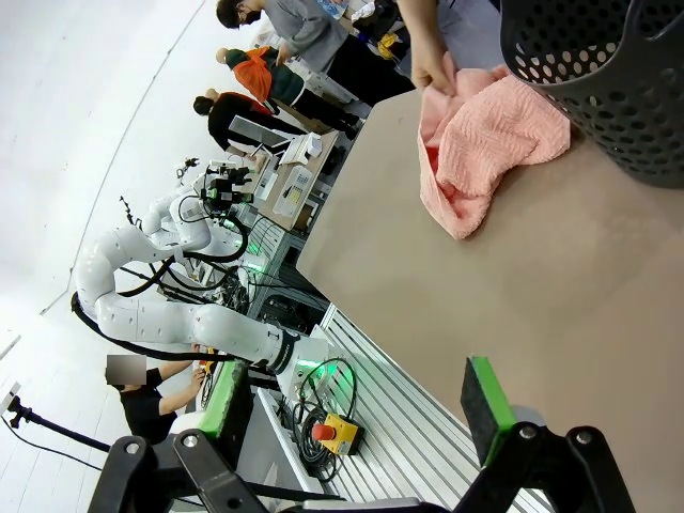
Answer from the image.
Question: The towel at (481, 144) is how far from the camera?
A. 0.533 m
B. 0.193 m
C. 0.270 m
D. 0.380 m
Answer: A. 0.533 m

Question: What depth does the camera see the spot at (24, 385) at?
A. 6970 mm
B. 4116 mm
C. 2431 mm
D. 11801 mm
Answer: C. 2431 mm

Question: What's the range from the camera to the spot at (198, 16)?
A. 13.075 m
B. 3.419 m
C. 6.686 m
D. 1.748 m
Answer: B. 3.419 m

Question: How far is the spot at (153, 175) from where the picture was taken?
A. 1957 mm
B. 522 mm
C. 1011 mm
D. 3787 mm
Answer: D. 3787 mm

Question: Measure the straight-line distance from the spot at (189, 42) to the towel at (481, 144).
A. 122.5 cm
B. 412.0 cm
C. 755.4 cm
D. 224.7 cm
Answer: B. 412.0 cm

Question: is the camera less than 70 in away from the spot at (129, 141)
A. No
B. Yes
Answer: A. No

